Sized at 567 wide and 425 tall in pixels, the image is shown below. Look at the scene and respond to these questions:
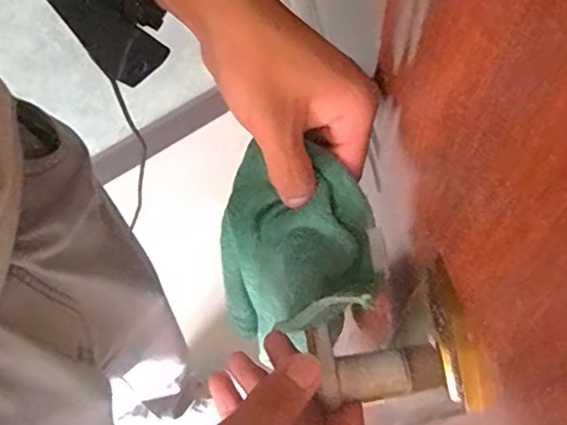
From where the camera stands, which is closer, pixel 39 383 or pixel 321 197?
pixel 321 197

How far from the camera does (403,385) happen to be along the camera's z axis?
267 millimetres

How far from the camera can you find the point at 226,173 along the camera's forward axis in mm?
1284

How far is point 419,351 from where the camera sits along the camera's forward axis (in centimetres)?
26.8

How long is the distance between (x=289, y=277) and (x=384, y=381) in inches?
2.70

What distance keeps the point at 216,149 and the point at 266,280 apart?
0.975 m

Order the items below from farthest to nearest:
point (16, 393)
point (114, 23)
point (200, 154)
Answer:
1. point (200, 154)
2. point (16, 393)
3. point (114, 23)

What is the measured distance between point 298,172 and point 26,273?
186mm

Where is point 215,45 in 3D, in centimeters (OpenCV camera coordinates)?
(-3.1, -7.5, 26.7)

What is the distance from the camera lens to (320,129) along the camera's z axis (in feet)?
0.935

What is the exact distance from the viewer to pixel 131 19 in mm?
292

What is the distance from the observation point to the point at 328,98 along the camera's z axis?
271 millimetres

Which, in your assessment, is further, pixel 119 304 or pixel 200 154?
pixel 200 154

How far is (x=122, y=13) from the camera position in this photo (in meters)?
0.291

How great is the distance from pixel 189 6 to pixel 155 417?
2.713 feet

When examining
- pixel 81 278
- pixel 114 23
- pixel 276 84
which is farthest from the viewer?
pixel 81 278

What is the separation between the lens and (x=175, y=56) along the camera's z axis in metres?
1.224

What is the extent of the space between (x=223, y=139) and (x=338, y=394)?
1.059 metres

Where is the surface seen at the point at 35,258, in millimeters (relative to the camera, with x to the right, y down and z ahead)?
(-148, 28, 353)

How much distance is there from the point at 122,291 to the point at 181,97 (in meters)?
0.910

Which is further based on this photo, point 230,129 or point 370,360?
point 230,129

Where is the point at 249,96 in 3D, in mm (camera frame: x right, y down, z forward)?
(-15, -52, 266)

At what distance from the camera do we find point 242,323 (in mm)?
475
